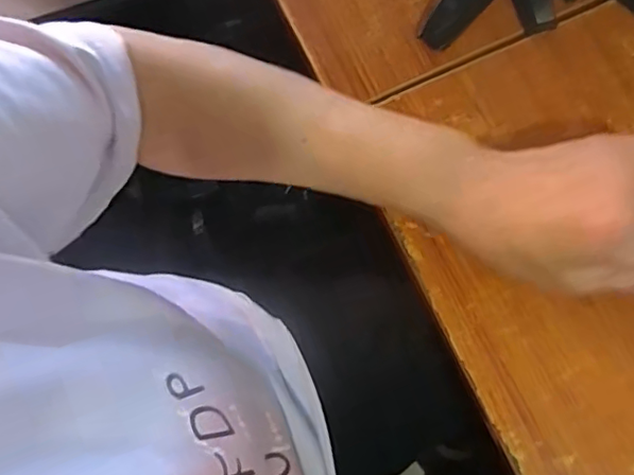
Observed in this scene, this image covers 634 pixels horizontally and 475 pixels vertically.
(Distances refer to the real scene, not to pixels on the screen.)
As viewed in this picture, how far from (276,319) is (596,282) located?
0.232 metres

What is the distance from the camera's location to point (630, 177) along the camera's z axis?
0.862 ft

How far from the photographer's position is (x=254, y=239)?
27.71 inches

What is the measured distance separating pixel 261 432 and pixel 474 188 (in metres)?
0.169

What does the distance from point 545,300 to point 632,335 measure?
53 mm

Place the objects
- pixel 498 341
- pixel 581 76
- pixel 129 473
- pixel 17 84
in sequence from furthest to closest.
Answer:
1. pixel 581 76
2. pixel 498 341
3. pixel 17 84
4. pixel 129 473

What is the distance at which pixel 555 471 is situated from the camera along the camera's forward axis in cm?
30.9

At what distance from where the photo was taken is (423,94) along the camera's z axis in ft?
1.232

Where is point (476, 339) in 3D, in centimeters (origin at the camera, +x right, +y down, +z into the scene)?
(9.2, 5.9, 33.2)

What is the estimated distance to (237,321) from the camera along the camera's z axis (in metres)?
0.421

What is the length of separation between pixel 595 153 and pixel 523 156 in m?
0.037

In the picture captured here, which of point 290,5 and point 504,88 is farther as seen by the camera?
point 290,5

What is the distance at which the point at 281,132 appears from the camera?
31.3 cm

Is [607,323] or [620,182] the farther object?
[607,323]

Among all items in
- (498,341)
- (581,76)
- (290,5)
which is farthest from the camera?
(290,5)

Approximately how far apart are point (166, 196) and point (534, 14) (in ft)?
1.541

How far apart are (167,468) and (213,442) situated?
0.034 m

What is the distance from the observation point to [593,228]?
0.849 feet

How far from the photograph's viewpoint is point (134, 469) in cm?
23.6

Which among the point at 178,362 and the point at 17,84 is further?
the point at 178,362

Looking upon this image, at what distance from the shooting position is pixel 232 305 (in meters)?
0.436

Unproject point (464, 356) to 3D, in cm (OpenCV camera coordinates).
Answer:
(8.5, 6.8, 33.2)

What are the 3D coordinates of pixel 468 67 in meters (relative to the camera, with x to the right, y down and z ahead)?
(0.100, -0.112, 0.377)
